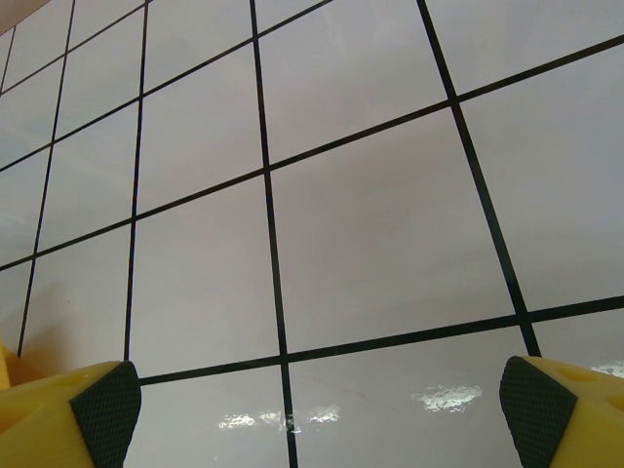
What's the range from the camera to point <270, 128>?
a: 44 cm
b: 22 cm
b
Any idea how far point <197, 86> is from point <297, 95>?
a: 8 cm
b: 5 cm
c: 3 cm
a
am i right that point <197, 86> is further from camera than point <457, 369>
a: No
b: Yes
b
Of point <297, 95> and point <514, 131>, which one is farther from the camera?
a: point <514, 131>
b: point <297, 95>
b
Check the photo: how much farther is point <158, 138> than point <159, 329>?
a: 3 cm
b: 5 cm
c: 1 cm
b
